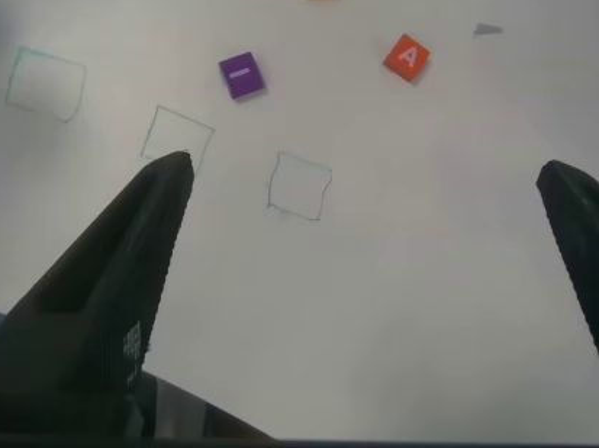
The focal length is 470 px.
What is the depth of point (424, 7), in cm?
44.2
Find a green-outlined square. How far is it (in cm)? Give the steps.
Location: (47, 77)
Opposite edges: (10, 74), (82, 96)
Apparent size = √((82 − 10)² + (96 − 74)²) = 75 px
Physical size ≈ 6.1 cm
Distance = focal length × physical size / apparent size = 470 × 6.1 / 75 = 38.2 cm
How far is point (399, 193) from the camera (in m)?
0.422
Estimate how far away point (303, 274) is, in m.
0.404
